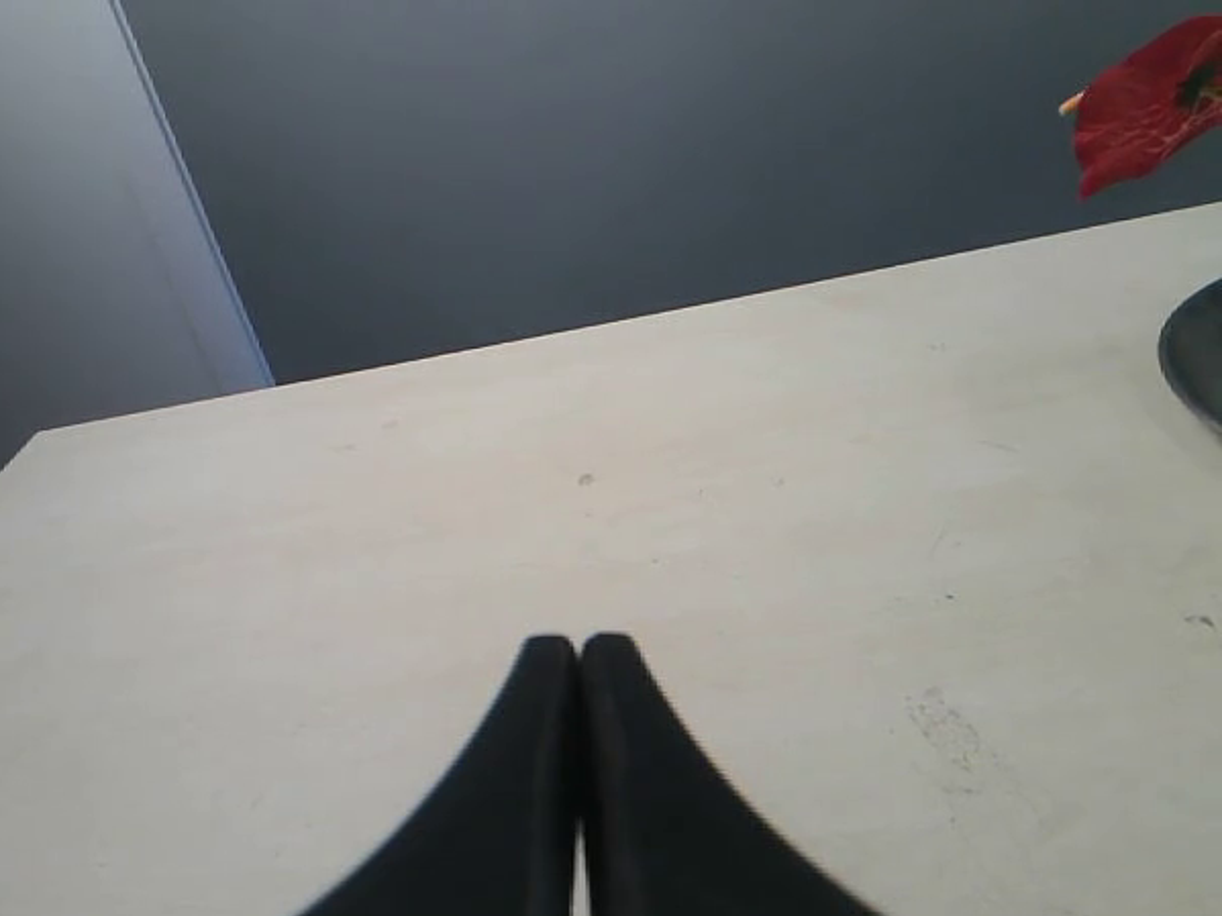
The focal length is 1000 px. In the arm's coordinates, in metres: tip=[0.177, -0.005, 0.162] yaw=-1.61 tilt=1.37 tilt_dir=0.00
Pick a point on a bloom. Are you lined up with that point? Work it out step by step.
Bloom: pixel (1149, 103)
Spot straight below the gripper: below the image
Error right in the image ≈ 0.243 m
Error up in the image ≈ 0.367 m
Image right, in the arm's axes = (cos(yaw), sin(yaw)) = (cos(-1.61), sin(-1.61)) = (-0.039, -0.999)
Image up, in the arm's axes = (-sin(yaw), cos(yaw)) = (0.999, -0.039)
Move = error right × image right + error up × image up = 0.243 × (-0.039, -0.999) + 0.367 × (0.999, -0.039) = (0.357, -0.257) m
New position = tip + move = (0.177, -0.005) + (0.357, -0.257) = (0.534, -0.262) m
Distance to move = √(0.357² + (-0.257)²) = 0.440 m
Lined up (within 0.02 m)? 0.440 ≥ 0.02, so no
